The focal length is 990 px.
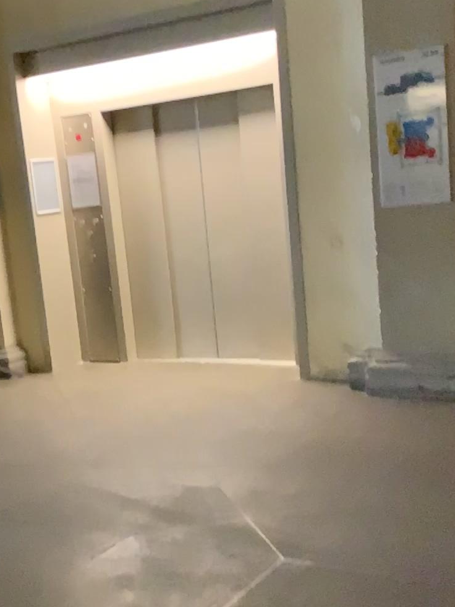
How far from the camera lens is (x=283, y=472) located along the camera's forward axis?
4.88 meters

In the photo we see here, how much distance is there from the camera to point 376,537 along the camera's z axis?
396 cm

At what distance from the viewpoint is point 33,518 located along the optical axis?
177 inches

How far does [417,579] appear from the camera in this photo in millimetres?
3532
